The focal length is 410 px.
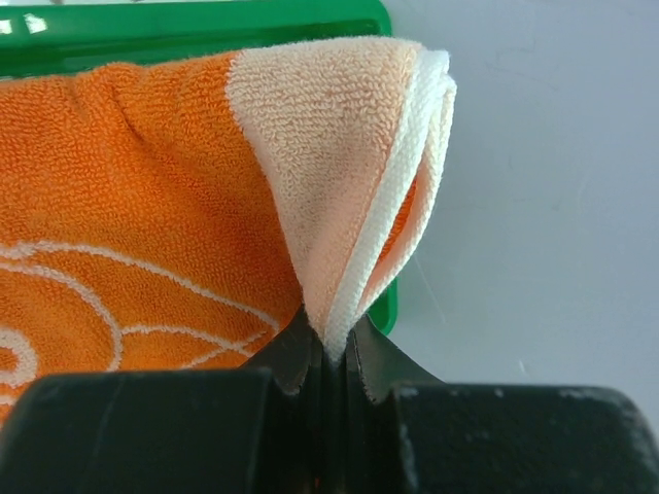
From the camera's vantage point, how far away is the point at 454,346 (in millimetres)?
319

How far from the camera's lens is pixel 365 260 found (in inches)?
3.92

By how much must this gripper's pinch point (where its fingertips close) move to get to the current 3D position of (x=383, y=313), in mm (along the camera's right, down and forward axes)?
(39, 32, 184)

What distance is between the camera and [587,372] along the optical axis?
0.251 m

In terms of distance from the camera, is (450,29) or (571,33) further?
(450,29)

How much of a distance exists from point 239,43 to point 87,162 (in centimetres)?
11.1

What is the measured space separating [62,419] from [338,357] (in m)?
0.074

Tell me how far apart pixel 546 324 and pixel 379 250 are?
0.204 meters

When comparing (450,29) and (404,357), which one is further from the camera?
(450,29)

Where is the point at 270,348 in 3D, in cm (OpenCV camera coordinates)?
(-1.5, 2.2, 9.2)

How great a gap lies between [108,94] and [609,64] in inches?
8.14

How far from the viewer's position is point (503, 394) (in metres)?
0.033

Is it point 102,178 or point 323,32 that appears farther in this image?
point 323,32

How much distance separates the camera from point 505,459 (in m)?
0.030

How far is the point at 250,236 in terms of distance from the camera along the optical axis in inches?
5.34

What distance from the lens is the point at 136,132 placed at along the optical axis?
0.397 feet

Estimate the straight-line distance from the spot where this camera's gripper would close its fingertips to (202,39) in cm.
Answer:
13.5

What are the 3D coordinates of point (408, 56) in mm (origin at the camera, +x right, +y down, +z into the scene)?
(17, -46, 95)

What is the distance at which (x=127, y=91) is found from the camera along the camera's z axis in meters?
0.118

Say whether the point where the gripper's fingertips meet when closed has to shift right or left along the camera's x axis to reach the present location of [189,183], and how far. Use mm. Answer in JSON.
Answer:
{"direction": "left", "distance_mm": 45}

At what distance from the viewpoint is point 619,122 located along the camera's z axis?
0.190 metres

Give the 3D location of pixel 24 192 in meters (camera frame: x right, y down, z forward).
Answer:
(-0.095, -0.018, 0.121)

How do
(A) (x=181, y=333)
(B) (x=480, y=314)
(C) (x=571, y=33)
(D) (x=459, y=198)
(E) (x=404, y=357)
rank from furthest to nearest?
1. (B) (x=480, y=314)
2. (D) (x=459, y=198)
3. (C) (x=571, y=33)
4. (A) (x=181, y=333)
5. (E) (x=404, y=357)

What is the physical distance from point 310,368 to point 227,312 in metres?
0.073

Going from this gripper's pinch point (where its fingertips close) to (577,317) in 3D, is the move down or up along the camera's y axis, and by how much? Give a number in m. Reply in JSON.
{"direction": "down", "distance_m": 0.021}

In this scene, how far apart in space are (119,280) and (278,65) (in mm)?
88

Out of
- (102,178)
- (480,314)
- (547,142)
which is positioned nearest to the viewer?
(102,178)
